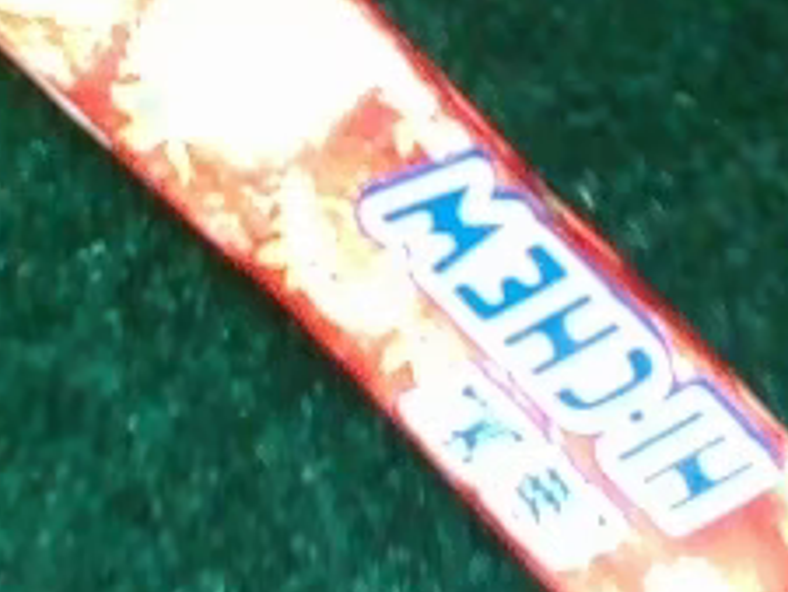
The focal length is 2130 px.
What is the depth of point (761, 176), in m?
0.235
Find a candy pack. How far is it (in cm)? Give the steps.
Pixel: (348, 176)
Opposite edges: (253, 275), (446, 81)
Apparent size = sqrt((446 - 253)^2 + (275 - 81)^2) = 274 px
Actual size ≈ 2.7 cm
Depth = focal length * actual size / apparent size = 2130 * 2.7 / 274 = 21.0 cm
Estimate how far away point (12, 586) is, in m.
0.232
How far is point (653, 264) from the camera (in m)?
0.235
